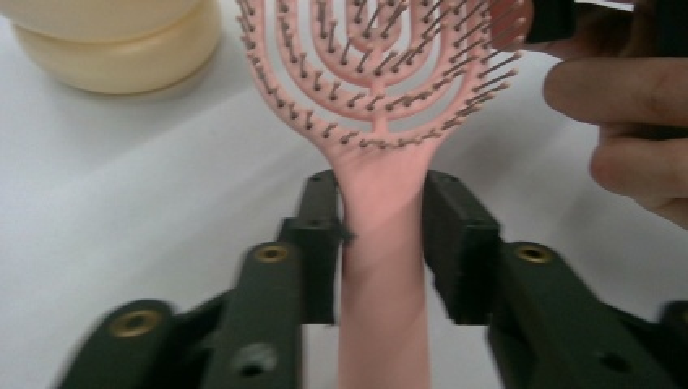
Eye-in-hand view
The handle seen at (382, 268) has a depth from the camera of 0.09 m.
In camera coordinates, point (670, 192) has a depth of 0.10 m.
The distance between the lens and point (143, 151) is 0.18 m.
